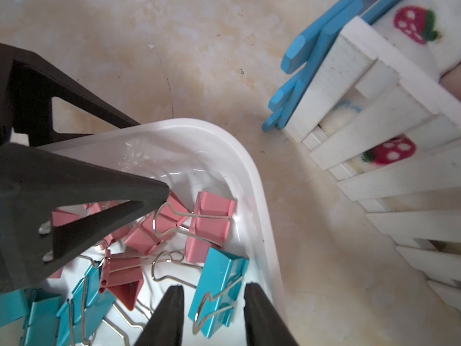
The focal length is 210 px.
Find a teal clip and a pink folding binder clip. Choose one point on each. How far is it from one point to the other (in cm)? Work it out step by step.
Teal clip: pixel (224, 268), depth ≈ 14.6 cm
Pink folding binder clip: pixel (121, 280), depth ≈ 14.1 cm
Difference in the image plane ≈ 7.1 cm
Depth difference = 14.6 − 14.1 = 0.5 cm
Total distance = √(difference in the image plane² + depth difference²) = √(7.1² + 0.5²) = 7.1 cm
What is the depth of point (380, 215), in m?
0.155
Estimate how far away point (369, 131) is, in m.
0.115
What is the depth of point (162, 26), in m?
0.222
